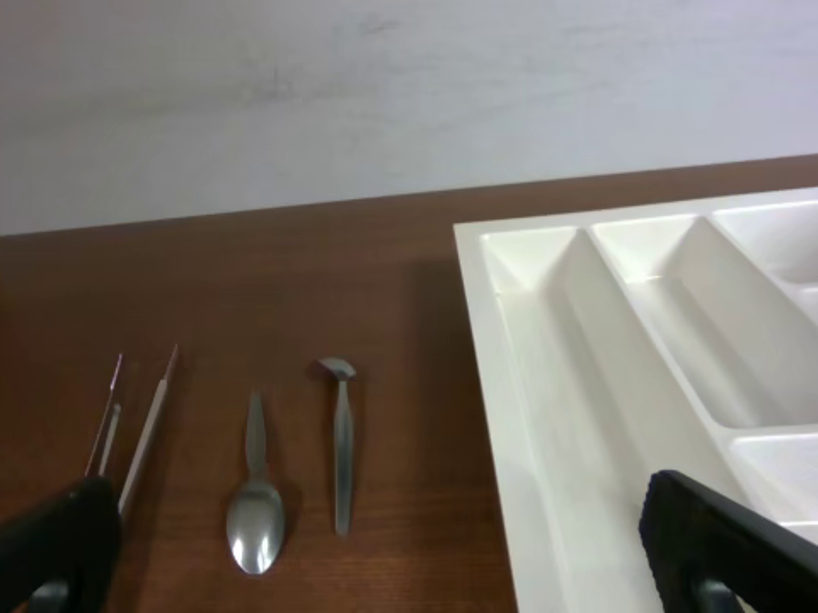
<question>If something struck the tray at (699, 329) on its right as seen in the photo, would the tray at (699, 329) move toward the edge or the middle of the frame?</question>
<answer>the middle</answer>
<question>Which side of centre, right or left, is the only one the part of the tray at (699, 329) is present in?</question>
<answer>right</answer>
